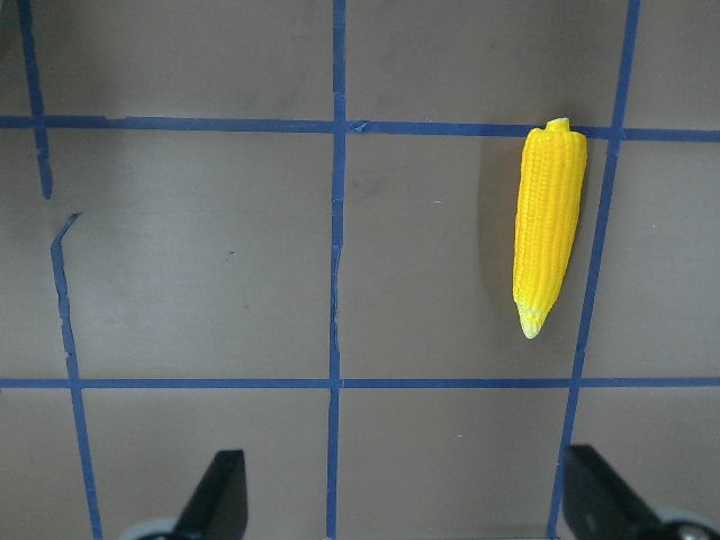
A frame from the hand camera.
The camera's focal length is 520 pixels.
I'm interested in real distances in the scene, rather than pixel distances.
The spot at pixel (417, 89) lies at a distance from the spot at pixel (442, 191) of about 3.4 in.
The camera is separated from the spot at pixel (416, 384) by 19.9 in.
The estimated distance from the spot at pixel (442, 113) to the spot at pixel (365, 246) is 5.2 in.
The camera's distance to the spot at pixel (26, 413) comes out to 19.5 in.
